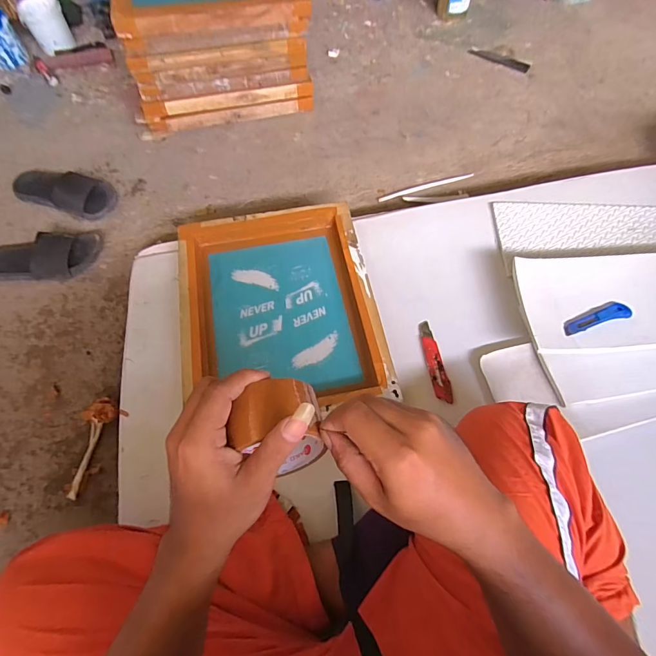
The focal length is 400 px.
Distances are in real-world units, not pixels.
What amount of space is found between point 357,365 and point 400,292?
0.184 m

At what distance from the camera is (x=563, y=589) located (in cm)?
28.9

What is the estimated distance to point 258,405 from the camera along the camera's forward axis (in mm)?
312

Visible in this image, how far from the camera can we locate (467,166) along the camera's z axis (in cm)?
105.2

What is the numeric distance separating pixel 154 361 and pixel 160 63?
714 mm

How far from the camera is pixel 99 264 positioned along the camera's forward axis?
0.925m

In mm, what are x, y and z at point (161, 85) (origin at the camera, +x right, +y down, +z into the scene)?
(-414, -603, 995)

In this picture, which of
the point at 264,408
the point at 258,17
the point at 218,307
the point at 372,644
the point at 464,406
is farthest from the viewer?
the point at 258,17

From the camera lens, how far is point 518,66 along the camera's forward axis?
121.4 centimetres

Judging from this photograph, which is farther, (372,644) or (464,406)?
(464,406)

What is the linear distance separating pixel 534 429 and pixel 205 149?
103.3 cm

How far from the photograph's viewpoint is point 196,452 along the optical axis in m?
0.282

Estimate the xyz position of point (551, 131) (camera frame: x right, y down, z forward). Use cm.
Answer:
(61.9, -54.4, 110.6)

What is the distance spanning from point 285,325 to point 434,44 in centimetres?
109.8

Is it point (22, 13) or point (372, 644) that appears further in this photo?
point (22, 13)

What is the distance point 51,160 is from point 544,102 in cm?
137.1

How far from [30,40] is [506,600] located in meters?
1.765

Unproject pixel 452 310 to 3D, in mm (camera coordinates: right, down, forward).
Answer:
(248, -34, 796)

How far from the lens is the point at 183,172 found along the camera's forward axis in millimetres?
1060

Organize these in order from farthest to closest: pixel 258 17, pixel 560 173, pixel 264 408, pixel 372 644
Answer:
pixel 560 173
pixel 258 17
pixel 372 644
pixel 264 408

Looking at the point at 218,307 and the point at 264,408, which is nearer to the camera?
the point at 264,408

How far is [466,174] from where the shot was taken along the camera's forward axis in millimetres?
1040

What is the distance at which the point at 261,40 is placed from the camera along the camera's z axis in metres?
0.966
